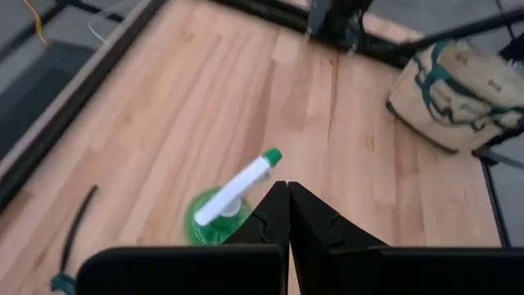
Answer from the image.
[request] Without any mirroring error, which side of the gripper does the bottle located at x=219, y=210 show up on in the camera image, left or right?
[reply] left
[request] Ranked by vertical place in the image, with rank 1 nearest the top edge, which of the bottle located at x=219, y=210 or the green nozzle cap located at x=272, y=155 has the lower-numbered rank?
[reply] the green nozzle cap
